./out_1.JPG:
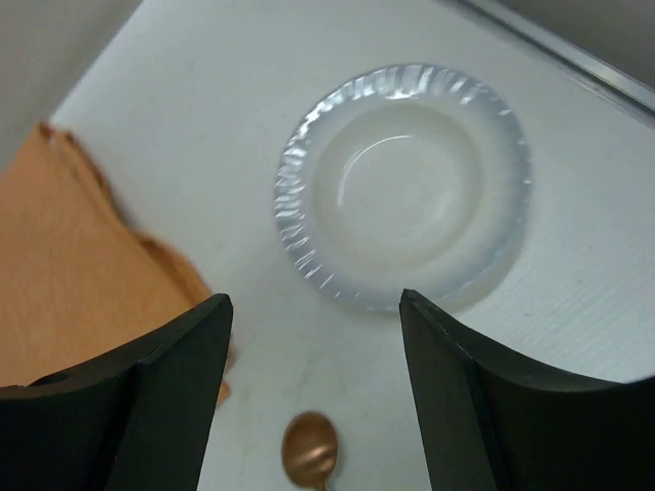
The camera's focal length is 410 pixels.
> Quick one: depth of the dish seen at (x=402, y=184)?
It's about 31.8 cm away.
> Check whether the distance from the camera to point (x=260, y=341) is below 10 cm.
No
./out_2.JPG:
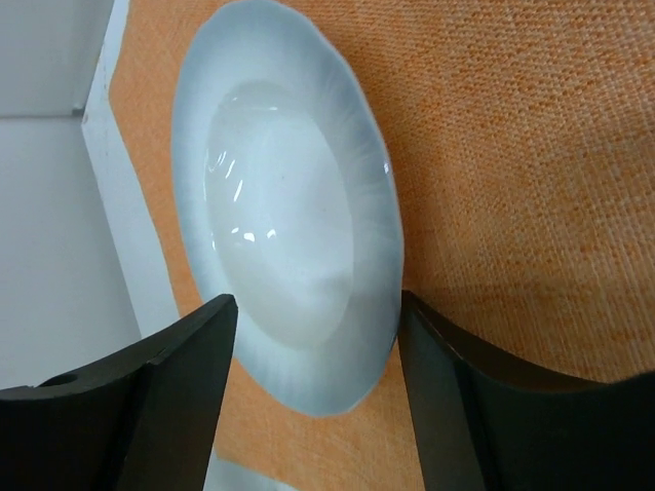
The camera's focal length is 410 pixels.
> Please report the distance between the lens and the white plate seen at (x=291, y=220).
It's roughly 21.0 cm from the lens.
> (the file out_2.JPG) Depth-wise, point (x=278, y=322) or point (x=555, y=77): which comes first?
Point (x=555, y=77) is closest.
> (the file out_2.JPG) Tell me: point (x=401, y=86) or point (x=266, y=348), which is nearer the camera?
Pretty sure it's point (x=401, y=86).
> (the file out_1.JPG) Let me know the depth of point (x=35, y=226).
The camera is 45.5 cm from point (x=35, y=226).
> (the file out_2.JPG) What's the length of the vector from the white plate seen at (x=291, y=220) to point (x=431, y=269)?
roughly 9.0 cm
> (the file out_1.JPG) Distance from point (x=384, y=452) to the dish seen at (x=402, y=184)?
It's about 19.8 cm.
